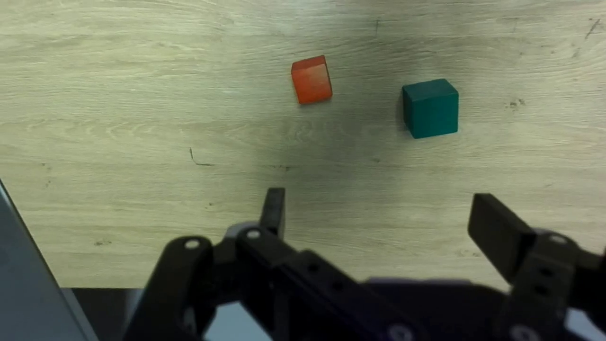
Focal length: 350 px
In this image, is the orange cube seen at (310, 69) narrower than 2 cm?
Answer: Nope.
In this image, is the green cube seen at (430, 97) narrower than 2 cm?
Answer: Nope.
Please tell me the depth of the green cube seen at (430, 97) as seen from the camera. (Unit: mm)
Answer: 374
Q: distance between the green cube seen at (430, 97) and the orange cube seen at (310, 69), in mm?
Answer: 134
